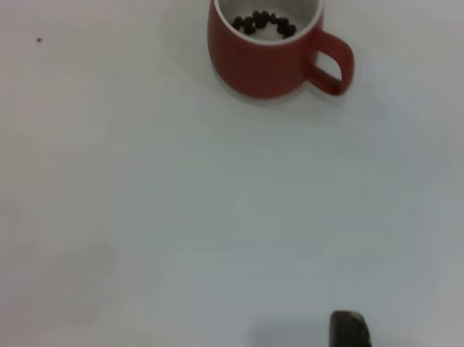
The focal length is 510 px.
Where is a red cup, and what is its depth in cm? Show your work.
Position in the image: (264, 65)
Endpoints: (209, 49), (351, 49)
Apparent size = 351 - 209 = 142 px
Real size ≈ 11.4 cm
Distance from the camera = focal length * real size / apparent size = 510 * 11.4 / 142 = 40.9 cm
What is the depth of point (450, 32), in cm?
48.4
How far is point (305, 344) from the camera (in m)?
0.407
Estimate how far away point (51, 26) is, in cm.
45.2
